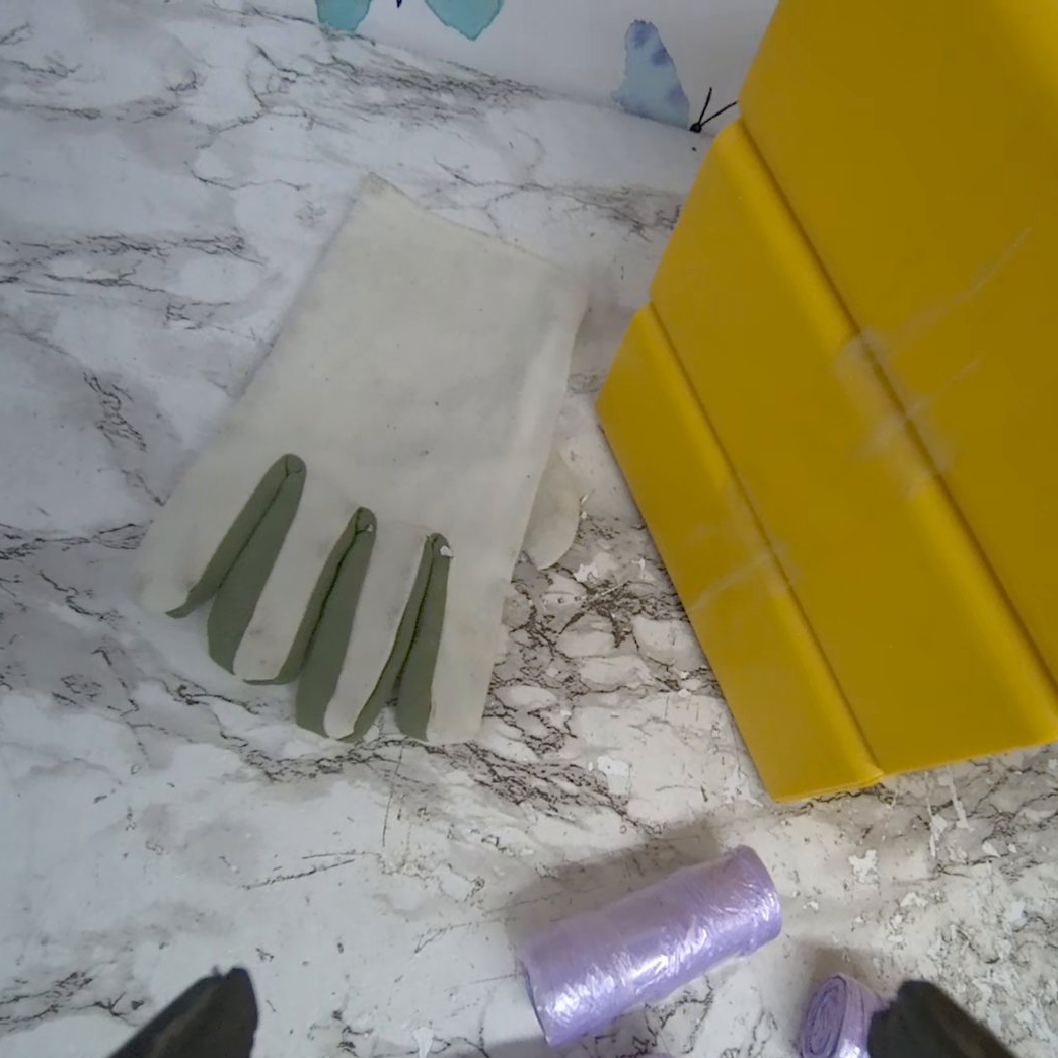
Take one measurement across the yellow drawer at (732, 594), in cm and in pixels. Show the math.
Actual size ≈ 19.7 cm
Edge pixels: (617, 355), (828, 791)
Size in the image = √((828 - 617)² + (791 - 355)²) = 484 px
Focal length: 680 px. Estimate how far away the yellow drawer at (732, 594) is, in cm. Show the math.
Distance from the camera = focal length · actual size / size in the image = 680 · 19.7 / 484 = 27.7 cm
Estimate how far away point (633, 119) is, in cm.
43.7
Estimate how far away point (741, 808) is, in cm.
30.8
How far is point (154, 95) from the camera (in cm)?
35.1
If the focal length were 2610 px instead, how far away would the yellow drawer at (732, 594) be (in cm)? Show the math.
Distance from the camera = focal length · actual size / size in the image = 2610 · 19.7 / 484 = 106.2 cm
